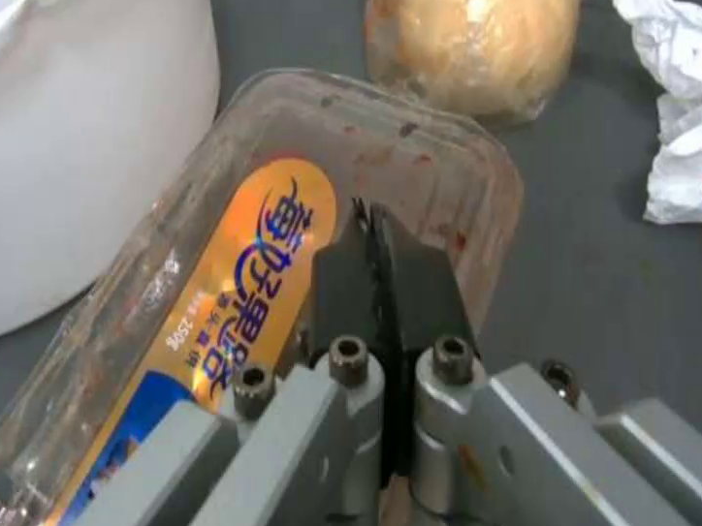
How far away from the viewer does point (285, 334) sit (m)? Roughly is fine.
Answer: 0.16
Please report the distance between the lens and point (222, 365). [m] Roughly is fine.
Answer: 0.15
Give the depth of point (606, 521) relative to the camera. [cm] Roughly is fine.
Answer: 6
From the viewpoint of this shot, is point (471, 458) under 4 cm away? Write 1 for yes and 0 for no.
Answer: 0
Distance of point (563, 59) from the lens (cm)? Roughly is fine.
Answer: 20
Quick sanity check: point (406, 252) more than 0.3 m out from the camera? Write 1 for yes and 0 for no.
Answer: 0
